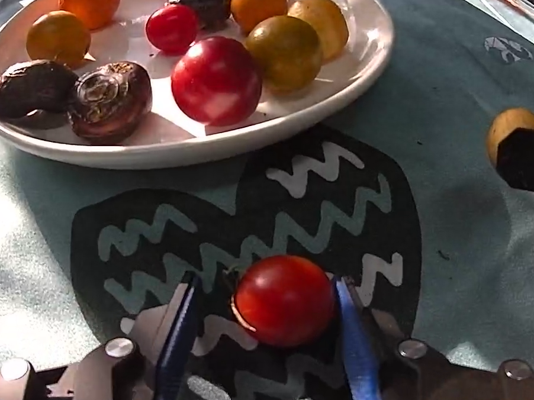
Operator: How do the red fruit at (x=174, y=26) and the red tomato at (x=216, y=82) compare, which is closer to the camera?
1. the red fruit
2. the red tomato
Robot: 2. the red tomato
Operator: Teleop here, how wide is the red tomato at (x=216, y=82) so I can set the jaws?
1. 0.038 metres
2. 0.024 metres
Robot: 1. 0.038 metres
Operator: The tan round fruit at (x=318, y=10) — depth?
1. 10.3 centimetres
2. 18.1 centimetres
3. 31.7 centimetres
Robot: 2. 18.1 centimetres
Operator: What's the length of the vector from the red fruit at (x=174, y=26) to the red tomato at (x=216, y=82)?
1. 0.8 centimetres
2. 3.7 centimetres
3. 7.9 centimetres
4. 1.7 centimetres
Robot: 3. 7.9 centimetres
